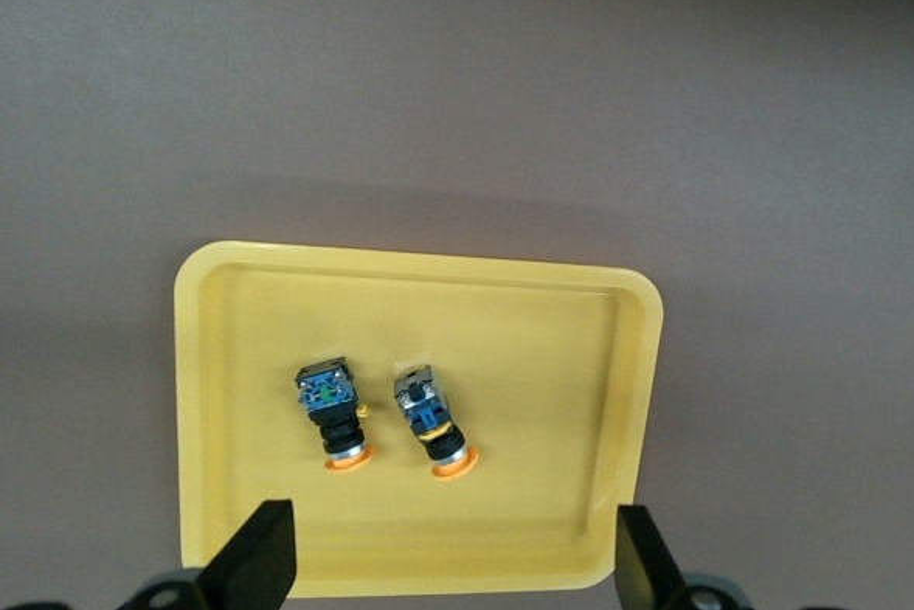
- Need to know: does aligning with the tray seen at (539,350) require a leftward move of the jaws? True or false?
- False.
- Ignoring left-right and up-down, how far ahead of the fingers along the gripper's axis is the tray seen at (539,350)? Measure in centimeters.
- Around 29.6cm.
